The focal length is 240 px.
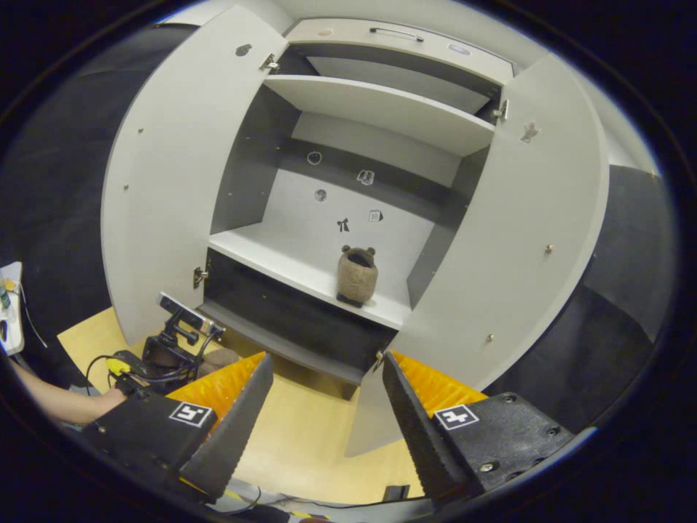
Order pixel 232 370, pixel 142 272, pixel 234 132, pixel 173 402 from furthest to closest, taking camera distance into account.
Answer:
1. pixel 234 132
2. pixel 142 272
3. pixel 232 370
4. pixel 173 402

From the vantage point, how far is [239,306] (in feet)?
1.845

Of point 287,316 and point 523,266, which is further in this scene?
point 287,316

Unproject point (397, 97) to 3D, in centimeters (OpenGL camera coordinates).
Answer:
(10.1, 34.7, -32.3)

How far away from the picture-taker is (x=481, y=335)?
0.606 ft

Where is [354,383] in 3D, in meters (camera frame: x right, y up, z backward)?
(0.020, -0.310, -0.457)

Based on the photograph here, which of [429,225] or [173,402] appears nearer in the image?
[173,402]

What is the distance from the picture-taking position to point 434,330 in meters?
0.291

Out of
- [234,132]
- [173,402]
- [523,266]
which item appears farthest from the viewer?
[234,132]

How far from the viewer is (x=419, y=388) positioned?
9.6 cm

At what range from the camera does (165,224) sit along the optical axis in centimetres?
30.3

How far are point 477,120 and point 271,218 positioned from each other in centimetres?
66.5

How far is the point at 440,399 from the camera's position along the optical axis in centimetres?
8.2

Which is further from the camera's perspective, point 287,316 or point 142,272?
point 287,316

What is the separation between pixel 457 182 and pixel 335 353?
57.7 cm

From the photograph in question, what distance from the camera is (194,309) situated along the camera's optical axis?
0.487 meters

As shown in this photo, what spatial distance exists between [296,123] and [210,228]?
0.461 meters

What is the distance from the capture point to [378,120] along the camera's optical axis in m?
0.510

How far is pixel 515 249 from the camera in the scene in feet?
0.608

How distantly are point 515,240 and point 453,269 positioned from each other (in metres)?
0.137

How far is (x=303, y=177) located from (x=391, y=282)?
44.1 cm

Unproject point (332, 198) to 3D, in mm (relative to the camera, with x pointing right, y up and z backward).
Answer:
(-44, 213, -668)

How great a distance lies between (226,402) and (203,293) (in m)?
0.542
